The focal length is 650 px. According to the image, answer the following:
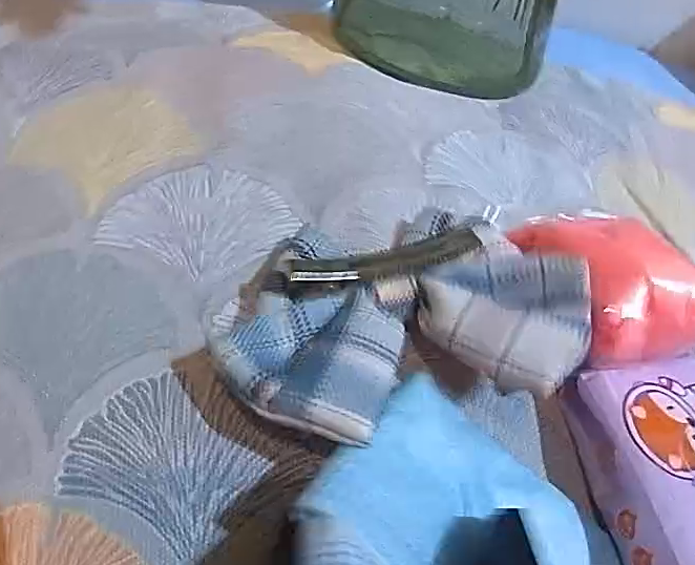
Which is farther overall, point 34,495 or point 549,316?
point 549,316

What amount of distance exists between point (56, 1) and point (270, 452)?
8.72 inches

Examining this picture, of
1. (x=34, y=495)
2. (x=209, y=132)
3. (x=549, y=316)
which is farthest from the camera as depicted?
(x=209, y=132)

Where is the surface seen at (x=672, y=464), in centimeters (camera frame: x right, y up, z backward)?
(7.4, -4.0, -12.9)

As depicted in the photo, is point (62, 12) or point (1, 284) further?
point (62, 12)

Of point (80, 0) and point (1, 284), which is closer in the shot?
point (1, 284)

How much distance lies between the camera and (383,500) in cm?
10.8

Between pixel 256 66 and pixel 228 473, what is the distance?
0.494 feet

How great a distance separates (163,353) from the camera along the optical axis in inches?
5.71

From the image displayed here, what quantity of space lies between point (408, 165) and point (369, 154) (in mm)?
13

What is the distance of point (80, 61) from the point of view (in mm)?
208

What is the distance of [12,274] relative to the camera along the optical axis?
0.489 feet

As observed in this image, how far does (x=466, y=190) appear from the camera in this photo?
203mm

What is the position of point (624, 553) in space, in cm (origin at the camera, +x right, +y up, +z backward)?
(6.2, -6.0, -12.7)

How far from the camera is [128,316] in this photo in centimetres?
14.9

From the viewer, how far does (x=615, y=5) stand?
0.320 metres

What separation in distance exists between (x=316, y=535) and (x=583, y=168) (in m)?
0.178

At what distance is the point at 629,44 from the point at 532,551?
1.101 feet

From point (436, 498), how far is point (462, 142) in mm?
140

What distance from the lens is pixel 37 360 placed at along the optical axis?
0.137m

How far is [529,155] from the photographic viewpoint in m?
0.221

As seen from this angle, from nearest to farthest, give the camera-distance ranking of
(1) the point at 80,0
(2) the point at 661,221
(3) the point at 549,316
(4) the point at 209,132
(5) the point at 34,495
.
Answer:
(5) the point at 34,495 → (3) the point at 549,316 → (4) the point at 209,132 → (2) the point at 661,221 → (1) the point at 80,0

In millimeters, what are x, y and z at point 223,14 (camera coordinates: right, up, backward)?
(-53, 113, -251)
